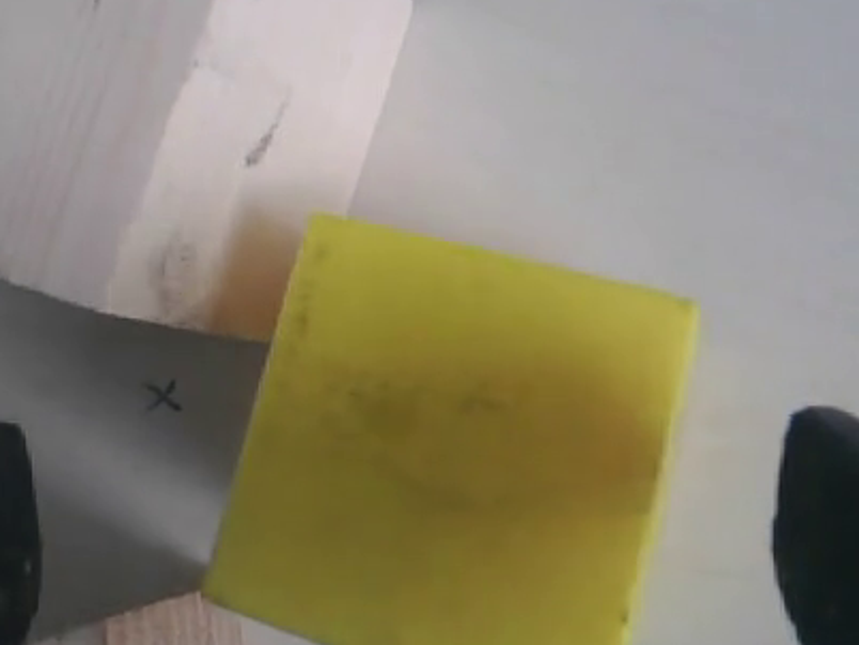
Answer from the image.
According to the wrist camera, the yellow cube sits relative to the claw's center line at 0.02 m down.
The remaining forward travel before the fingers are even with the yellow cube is 0.02 m.
